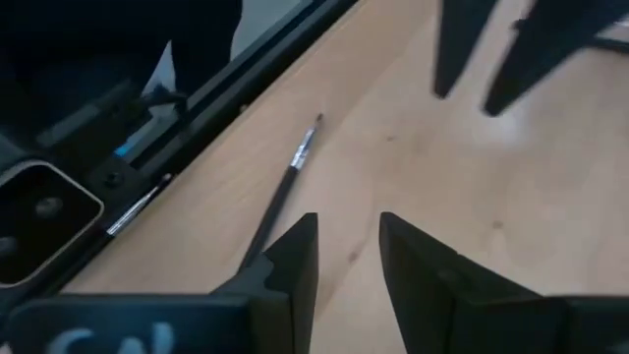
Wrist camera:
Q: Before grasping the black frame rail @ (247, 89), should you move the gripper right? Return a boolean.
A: false
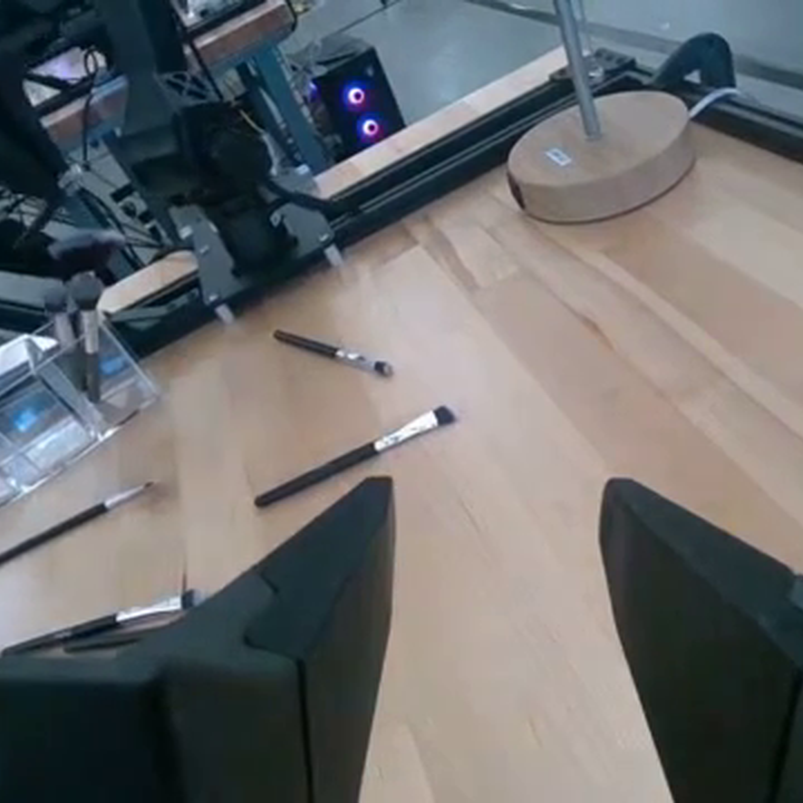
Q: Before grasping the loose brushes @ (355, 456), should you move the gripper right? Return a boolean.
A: false
